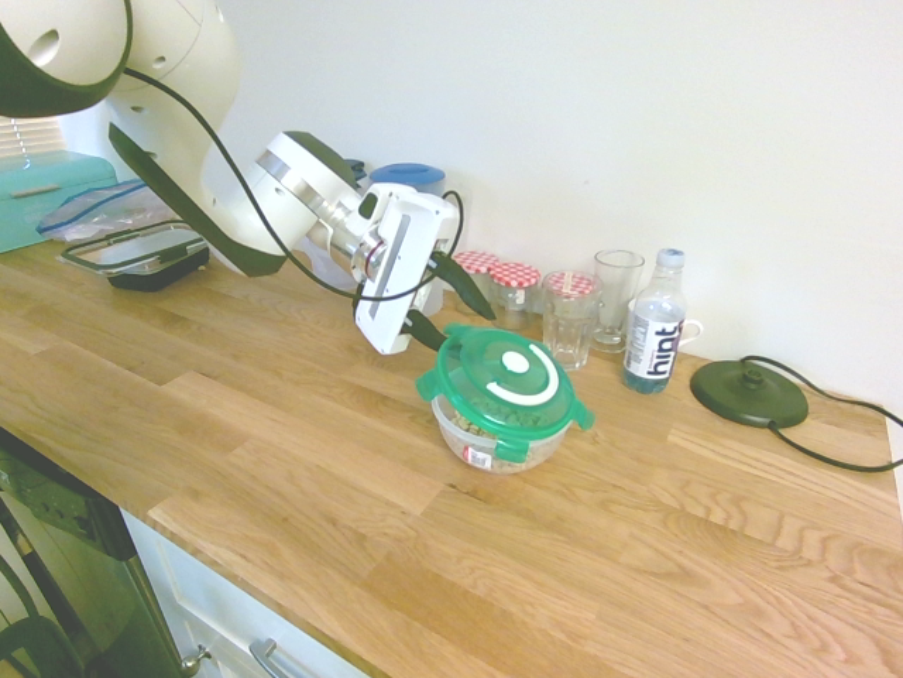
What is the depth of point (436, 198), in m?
0.598
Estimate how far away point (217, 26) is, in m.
0.404
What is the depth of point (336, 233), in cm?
65.1
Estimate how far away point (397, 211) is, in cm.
61.5
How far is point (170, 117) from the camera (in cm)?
41.5
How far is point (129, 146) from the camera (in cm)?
43.3
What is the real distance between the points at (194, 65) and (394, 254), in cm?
28.7
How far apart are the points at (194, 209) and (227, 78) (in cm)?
13.2
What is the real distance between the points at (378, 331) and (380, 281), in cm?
6.1
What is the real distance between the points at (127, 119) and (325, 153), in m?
0.221
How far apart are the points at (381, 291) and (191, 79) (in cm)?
31.0
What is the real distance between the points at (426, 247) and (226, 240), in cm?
20.9
